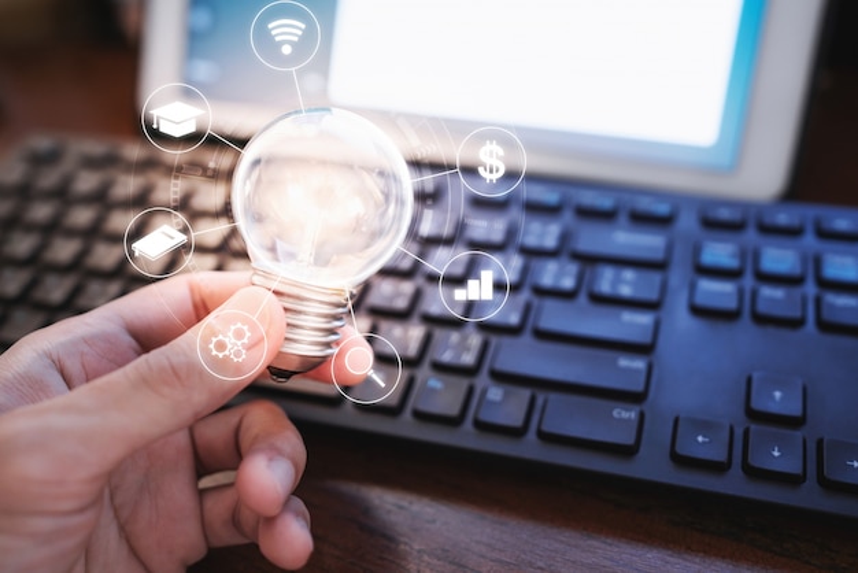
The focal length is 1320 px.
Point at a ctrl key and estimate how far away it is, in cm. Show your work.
Location: (591, 422)
Edge pixels: (542, 416), (639, 431)
Size in the image = √((639 - 542)² + (431 - 416)²) = 98 px
Real size ≈ 2.9 cm
Distance from the camera = focal length × real size / size in the image = 1320 × 2.9 / 98 = 39.1 cm
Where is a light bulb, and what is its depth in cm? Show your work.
Location: (320, 221)
Edge pixels: (298, 372), (333, 108)
Size in the image = √((333 - 298)² + (372 - 108)²) = 266 px
Real size ≈ 7.1 cm
Distance from the camera = focal length × real size / size in the image = 1320 × 7.1 / 266 = 35.2 cm
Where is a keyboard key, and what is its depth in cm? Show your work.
Location: (570, 368)
Edge pixels: (492, 357), (648, 379)
Size in the image = √((648 - 492)² + (379 - 357)²) = 158 px
Real size ≈ 4.8 cm
Distance from the camera = focal length × real size / size in the image = 1320 × 4.8 / 158 = 40.1 cm
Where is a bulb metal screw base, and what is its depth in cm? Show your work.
Location: (304, 322)
Edge pixels: (302, 283), (307, 369)
Size in the image = √((307 - 302)² + (369 - 283)²) = 86 px
Real size ≈ 2.3 cm
Distance from the camera = focal length × real size / size in the image = 1320 × 2.3 / 86 = 35.3 cm
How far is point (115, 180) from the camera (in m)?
0.501
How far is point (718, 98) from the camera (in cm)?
45.8
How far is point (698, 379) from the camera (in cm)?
39.4
